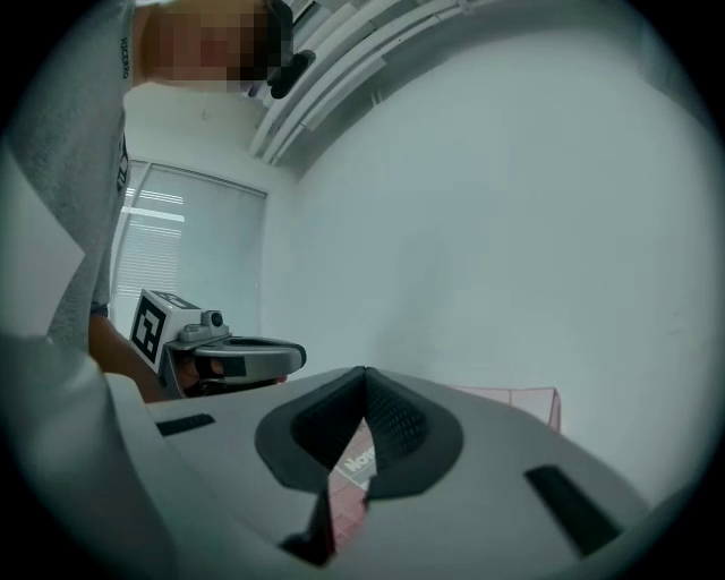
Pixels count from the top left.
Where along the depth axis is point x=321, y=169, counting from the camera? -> 45.3 in
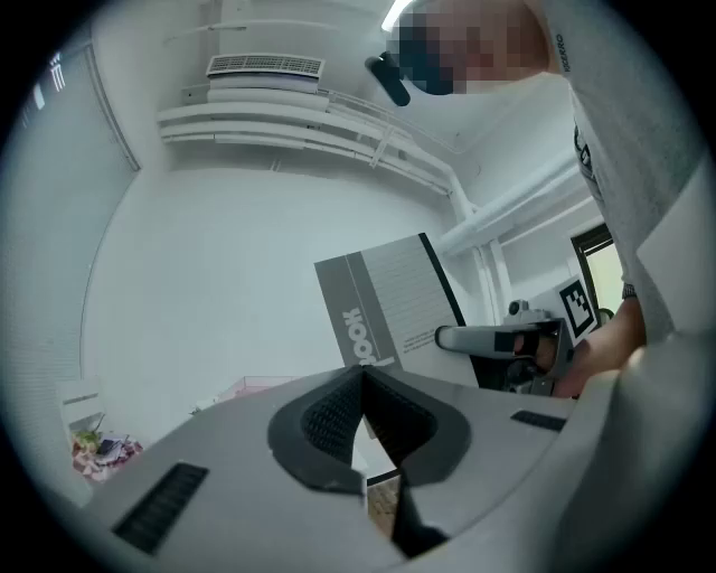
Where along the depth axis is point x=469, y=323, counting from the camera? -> 58.7 in
